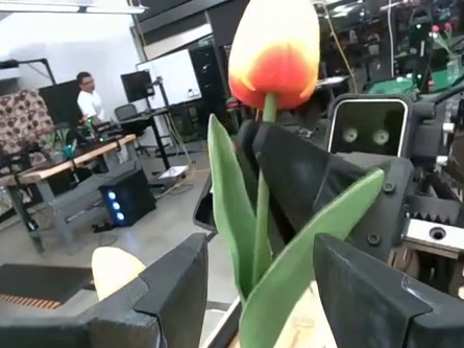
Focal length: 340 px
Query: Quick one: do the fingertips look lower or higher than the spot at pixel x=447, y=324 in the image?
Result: Higher.
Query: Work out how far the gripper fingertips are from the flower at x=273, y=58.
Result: About 2.6 in.
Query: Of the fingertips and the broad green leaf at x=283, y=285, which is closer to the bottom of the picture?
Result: The broad green leaf at x=283, y=285.
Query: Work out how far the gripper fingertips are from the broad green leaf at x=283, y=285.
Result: About 0.9 in.
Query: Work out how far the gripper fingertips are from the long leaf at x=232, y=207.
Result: About 1.1 in.
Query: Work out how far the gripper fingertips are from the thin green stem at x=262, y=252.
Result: About 0.9 in.
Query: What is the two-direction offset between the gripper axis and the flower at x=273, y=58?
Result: Right by 0.2 in, then up by 2.3 in.
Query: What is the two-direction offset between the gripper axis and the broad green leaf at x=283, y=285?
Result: Right by 0.4 in, then down by 0.8 in.
